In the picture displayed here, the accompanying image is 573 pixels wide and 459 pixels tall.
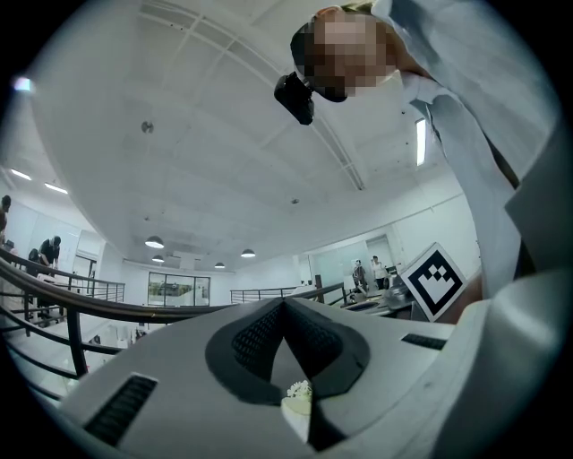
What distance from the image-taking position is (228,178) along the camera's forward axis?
3.08 meters

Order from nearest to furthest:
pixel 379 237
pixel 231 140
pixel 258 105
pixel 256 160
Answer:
pixel 258 105
pixel 231 140
pixel 256 160
pixel 379 237

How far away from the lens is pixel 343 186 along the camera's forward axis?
3899 millimetres

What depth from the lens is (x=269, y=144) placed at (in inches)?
95.68

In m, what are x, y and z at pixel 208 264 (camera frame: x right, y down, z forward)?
(-3.825, 1.672, 5.894)

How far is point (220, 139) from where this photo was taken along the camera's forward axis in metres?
2.12

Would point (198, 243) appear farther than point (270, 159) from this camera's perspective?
Yes

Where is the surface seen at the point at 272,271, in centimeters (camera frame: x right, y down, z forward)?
(-59.1, 168.6, 530.0)

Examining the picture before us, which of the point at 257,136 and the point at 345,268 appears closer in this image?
the point at 257,136

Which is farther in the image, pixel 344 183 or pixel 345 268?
pixel 345 268

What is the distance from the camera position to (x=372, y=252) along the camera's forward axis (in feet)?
15.73

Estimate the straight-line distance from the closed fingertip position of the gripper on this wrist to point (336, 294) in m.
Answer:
4.89

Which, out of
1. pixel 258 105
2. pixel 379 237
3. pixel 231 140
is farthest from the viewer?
pixel 379 237

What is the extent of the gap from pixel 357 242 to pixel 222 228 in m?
5.29

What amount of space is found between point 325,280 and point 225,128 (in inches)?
226.56

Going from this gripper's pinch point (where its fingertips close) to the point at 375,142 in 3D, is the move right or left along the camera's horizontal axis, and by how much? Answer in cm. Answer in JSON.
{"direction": "right", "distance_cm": 189.9}

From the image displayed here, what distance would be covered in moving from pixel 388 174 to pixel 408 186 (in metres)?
0.69

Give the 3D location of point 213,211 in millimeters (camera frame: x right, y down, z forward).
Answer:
(-2409, -601, 4079)

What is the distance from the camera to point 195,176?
274.2cm

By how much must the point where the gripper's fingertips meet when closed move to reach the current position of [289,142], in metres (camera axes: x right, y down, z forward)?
(0.039, -1.784, 2.323)

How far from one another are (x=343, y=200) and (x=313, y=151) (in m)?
1.92

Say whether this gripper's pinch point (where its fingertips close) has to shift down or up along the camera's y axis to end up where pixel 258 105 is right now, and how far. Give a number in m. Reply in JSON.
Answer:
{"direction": "up", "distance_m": 2.037}

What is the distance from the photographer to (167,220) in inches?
151.32

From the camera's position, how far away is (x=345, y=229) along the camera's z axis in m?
3.79

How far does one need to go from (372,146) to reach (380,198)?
4.926 ft

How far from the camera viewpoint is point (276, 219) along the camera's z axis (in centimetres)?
513.1

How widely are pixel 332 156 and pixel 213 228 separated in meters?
4.66
